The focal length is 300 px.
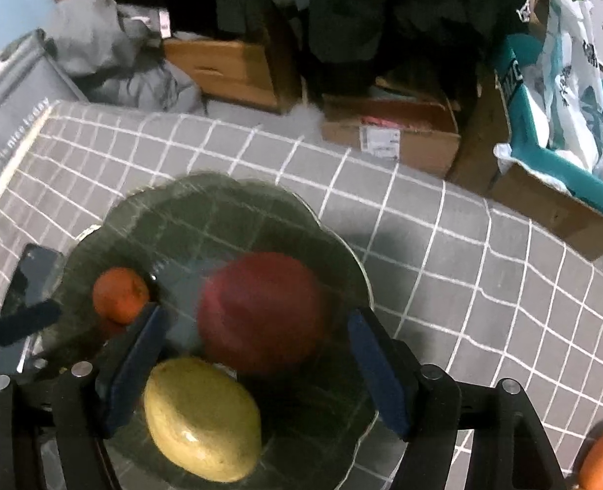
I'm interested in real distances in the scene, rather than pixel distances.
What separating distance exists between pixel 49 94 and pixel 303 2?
1.357 feet

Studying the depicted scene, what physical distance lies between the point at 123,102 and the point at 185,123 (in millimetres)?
495

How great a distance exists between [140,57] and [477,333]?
0.841 meters

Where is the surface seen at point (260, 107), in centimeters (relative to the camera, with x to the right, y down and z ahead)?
(-9.7, -35.4, 71.9)

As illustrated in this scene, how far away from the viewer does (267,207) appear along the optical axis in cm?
22.0

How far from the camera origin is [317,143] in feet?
0.761

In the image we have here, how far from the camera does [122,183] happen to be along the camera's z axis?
260 millimetres

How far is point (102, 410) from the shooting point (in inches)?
2.23

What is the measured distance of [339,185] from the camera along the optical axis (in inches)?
8.55

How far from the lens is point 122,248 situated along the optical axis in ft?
0.732

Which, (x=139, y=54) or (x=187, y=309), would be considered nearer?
(x=187, y=309)

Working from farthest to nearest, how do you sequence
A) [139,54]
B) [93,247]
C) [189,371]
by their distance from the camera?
[139,54]
[93,247]
[189,371]

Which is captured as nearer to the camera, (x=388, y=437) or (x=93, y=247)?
(x=388, y=437)

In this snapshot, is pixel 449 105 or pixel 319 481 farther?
pixel 449 105

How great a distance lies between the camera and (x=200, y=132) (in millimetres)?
251

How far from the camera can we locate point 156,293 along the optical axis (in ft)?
0.712

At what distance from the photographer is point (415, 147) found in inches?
20.28

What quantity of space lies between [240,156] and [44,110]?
373 millimetres

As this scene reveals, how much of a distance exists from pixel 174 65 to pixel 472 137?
73.7 cm

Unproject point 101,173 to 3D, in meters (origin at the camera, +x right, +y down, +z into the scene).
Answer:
(-0.212, -0.076, 0.268)

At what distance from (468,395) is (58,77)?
57.8 centimetres

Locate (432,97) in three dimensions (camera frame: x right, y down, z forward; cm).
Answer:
(29.7, -31.1, 56.4)

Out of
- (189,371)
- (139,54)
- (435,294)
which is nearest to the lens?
(189,371)
